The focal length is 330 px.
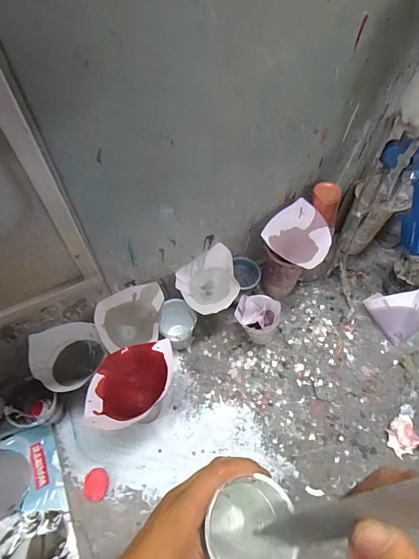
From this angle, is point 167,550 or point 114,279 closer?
point 167,550

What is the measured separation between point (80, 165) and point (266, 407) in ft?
1.656

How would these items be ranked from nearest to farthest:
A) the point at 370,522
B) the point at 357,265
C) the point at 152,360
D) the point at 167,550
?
the point at 370,522
the point at 167,550
the point at 152,360
the point at 357,265

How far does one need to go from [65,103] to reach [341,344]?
614mm

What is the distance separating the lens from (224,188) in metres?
0.493

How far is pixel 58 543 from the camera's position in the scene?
496mm

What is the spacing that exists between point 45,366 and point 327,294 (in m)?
0.567

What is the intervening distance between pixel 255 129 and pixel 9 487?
2.146ft

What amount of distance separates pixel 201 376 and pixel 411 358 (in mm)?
420

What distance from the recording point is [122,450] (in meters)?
0.564

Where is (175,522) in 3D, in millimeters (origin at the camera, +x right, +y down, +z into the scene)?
(-27, 192, 262)

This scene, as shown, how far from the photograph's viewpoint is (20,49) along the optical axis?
0.821 feet

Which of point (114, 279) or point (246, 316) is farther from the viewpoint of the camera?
point (246, 316)

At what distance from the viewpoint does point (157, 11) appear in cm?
27.5

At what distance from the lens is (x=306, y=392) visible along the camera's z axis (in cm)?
62.3

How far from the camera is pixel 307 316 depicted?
2.295 ft

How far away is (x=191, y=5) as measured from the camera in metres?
0.284

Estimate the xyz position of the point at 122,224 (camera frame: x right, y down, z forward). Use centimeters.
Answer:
(-11.7, -7.3, 44.4)

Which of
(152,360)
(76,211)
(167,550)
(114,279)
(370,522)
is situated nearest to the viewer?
(370,522)

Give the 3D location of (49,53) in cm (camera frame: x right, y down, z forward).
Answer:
(-12.6, -17.7, 26.0)

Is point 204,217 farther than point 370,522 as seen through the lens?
Yes

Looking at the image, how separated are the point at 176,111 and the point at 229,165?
0.123 metres

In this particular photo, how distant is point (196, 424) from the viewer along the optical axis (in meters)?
0.592
